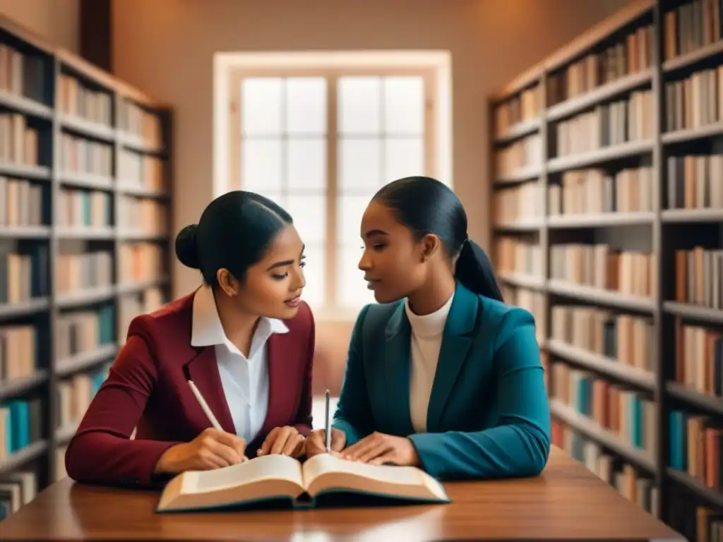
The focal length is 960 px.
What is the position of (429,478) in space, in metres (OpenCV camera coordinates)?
(0.12, 0.37, 1.70)

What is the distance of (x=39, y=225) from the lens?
181 inches

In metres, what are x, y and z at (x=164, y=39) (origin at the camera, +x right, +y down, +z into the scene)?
(-1.37, -1.62, 6.71)

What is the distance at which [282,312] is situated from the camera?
1989 mm

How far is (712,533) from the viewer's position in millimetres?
3662

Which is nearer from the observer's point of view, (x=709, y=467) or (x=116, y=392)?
(x=116, y=392)

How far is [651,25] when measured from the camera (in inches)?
164

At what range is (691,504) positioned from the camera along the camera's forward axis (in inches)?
151

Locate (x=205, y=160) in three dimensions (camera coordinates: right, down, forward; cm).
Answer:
(-109, -77, 671)

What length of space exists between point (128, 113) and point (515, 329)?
4.40 m

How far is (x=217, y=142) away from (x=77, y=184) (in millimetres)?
1656

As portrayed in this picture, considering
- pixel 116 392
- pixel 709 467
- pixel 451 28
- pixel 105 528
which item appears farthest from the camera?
pixel 451 28

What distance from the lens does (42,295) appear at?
4.56m

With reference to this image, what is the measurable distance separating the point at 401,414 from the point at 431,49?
16.3 ft

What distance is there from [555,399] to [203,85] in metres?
3.22

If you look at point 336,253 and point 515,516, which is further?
point 336,253

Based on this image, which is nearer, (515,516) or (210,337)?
(515,516)

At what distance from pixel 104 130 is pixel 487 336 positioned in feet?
13.0

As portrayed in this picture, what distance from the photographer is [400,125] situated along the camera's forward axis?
7.06 metres

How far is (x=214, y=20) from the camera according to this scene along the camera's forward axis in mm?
6684

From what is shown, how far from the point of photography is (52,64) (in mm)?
4652

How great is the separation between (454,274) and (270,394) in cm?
48

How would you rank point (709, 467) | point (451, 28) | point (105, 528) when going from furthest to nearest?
point (451, 28), point (709, 467), point (105, 528)
